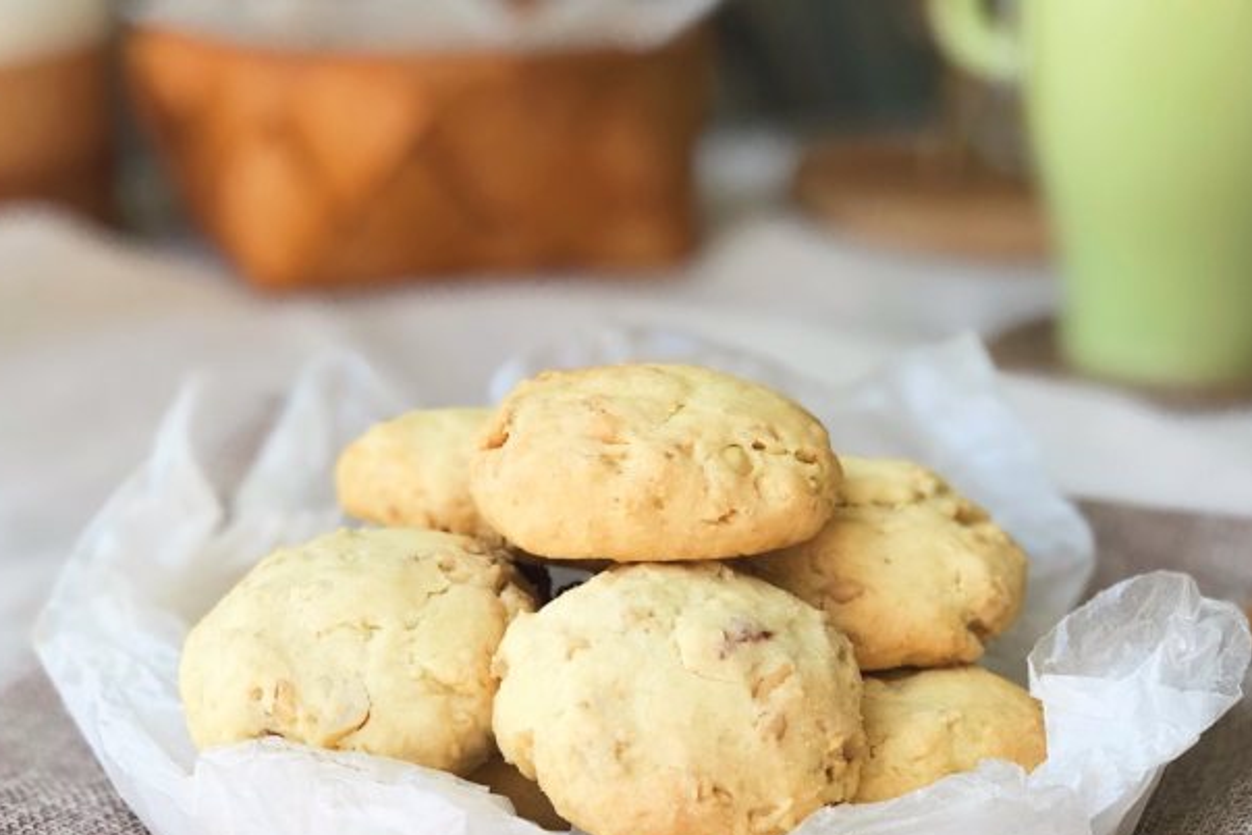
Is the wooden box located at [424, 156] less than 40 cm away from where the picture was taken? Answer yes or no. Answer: no
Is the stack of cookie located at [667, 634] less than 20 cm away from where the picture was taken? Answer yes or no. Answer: no
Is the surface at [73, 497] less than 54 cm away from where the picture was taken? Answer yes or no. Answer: no
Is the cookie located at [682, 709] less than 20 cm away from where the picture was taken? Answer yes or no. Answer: no
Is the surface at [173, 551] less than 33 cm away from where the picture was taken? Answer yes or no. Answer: no
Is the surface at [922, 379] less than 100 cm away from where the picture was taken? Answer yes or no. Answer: yes
